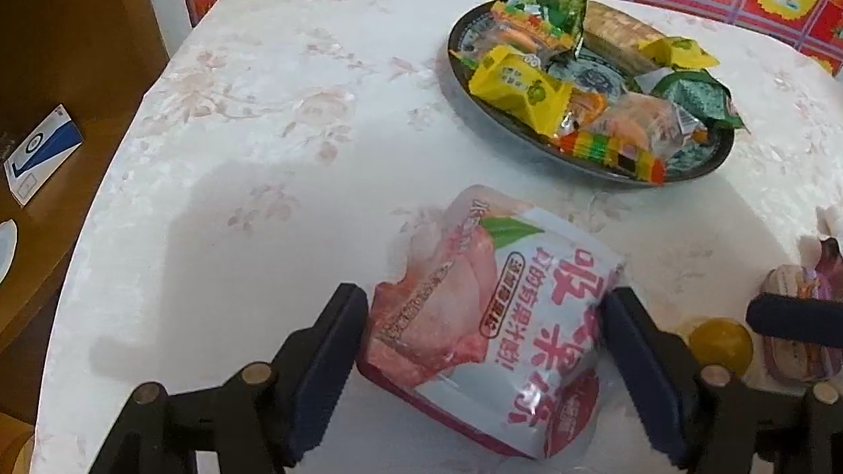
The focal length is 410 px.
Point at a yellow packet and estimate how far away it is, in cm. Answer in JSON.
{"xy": [505, 81], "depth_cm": 18.0}
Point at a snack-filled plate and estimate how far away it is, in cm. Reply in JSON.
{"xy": [594, 72], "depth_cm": 24.6}
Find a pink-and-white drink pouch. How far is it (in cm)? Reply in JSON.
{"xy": [486, 335], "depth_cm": 9.9}
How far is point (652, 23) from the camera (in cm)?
32.1
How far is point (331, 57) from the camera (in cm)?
22.8
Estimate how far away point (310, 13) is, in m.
0.261
